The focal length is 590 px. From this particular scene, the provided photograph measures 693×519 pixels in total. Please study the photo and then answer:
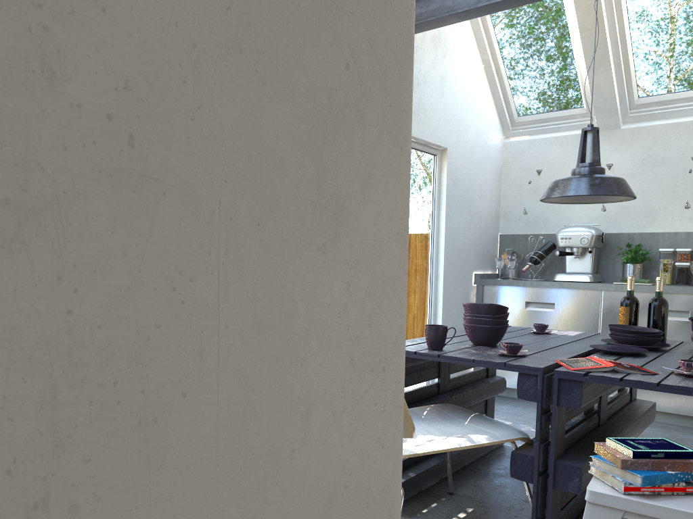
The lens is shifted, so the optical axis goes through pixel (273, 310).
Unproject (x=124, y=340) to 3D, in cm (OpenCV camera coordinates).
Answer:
(-13, 3, 52)

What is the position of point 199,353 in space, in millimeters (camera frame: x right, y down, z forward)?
(-74, 44, 587)

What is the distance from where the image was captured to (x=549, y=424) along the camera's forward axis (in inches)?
92.3

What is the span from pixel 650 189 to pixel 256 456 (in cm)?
542

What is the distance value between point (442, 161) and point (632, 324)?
222cm

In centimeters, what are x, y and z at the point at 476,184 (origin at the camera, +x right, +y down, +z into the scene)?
(184, -113, 531)

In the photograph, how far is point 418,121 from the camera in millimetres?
4459

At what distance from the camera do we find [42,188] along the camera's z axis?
46cm

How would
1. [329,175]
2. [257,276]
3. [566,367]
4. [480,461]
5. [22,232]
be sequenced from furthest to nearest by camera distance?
[480,461], [566,367], [329,175], [257,276], [22,232]

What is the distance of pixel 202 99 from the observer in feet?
1.87

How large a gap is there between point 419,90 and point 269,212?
4.25m

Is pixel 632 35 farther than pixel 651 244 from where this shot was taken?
No

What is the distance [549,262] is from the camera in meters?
5.46

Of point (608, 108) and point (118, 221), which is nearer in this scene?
point (118, 221)

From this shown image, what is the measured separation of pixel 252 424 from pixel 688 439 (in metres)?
4.58

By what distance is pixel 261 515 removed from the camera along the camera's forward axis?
0.67 m

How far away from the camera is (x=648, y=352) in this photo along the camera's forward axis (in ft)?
9.02

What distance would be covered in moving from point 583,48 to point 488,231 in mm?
1660

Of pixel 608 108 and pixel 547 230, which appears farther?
pixel 547 230

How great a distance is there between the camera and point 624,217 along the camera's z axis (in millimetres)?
5049

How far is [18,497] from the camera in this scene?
458 mm

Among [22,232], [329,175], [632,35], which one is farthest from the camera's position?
[632,35]

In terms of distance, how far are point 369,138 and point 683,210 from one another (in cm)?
513
